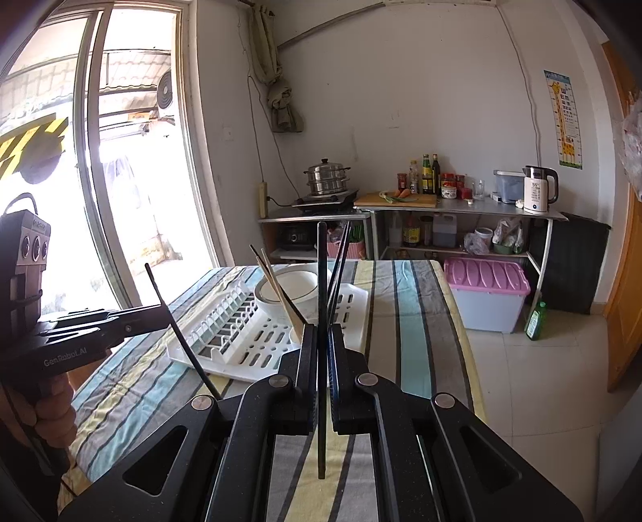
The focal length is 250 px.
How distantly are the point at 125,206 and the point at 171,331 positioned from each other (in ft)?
8.13

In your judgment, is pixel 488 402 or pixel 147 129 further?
pixel 147 129

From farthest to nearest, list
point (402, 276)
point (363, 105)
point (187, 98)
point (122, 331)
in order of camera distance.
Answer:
1. point (363, 105)
2. point (187, 98)
3. point (402, 276)
4. point (122, 331)

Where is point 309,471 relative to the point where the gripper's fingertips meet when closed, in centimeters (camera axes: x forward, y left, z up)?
(8.1, 1.2, -19.1)

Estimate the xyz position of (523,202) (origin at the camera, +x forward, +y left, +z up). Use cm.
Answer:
(91.9, -106.2, 35.0)

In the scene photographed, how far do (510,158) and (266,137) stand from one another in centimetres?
163.6

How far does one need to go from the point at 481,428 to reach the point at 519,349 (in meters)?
1.48

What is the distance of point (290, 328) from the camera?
460 mm

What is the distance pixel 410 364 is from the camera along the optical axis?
1.107 ft

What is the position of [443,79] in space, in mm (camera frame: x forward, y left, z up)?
(1074, -790, 1209)

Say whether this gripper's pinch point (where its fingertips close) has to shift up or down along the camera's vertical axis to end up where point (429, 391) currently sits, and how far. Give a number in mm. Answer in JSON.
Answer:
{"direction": "down", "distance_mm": 129}

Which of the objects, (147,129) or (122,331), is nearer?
(122,331)

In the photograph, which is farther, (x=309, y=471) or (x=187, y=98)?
(x=187, y=98)

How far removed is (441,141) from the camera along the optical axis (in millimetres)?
1273

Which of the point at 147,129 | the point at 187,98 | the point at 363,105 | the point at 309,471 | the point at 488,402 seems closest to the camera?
the point at 309,471

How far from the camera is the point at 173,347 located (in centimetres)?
42.3

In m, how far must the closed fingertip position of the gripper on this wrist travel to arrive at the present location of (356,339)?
0.28

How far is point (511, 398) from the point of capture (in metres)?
0.76

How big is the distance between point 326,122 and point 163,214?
2.54 metres

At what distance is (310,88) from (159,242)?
3.24 m

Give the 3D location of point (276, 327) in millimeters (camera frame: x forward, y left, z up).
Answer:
(475, 85, -115)

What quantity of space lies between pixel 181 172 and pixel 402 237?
1452mm

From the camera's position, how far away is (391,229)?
1.53 m

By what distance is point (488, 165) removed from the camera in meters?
1.18

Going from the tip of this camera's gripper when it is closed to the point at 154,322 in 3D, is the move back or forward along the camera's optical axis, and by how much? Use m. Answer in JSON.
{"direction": "forward", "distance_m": 0.022}

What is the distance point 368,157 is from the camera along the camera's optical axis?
1.53 metres

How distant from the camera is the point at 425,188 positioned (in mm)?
1404
